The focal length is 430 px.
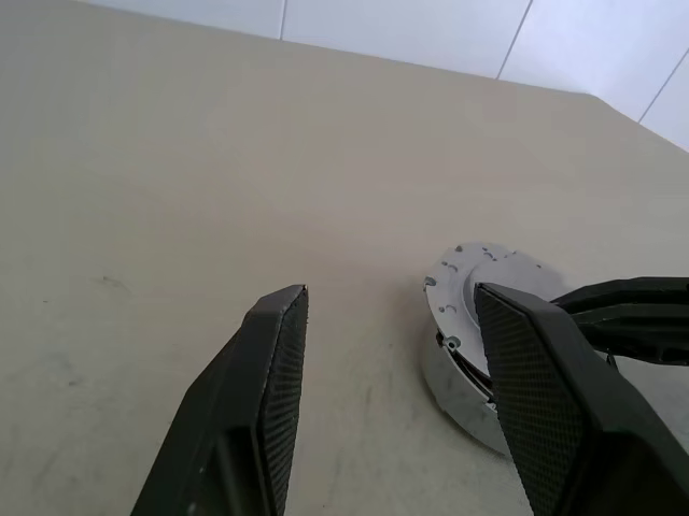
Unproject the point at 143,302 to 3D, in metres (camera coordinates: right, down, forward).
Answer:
(-0.093, 0.019, 0.193)

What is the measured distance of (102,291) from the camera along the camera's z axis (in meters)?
0.192

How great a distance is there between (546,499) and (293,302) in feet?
0.188

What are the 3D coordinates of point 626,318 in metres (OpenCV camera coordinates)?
(0.117, 0.024, 0.174)

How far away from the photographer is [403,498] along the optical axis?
0.152 m

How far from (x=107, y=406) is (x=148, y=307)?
50 millimetres

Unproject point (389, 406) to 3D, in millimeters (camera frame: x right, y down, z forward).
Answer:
(19, 63, 181)

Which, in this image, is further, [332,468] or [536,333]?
[332,468]

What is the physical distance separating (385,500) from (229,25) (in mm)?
618

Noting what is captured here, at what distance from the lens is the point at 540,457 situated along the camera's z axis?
0.070 metres

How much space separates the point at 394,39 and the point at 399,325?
1.884ft

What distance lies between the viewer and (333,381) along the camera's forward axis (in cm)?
18.4

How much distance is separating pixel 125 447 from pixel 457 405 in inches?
5.04

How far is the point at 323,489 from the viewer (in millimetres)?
149

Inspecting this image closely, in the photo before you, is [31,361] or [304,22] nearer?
[31,361]

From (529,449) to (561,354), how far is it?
0.021m

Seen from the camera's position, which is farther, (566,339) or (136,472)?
(136,472)

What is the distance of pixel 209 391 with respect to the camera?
6.5 centimetres

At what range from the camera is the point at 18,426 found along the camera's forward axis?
0.142 metres

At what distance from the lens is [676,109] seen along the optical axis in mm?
892

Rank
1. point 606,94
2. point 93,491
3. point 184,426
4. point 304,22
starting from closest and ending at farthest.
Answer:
1. point 184,426
2. point 93,491
3. point 304,22
4. point 606,94

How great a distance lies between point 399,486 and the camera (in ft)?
0.510

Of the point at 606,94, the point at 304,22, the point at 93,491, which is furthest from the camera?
the point at 606,94
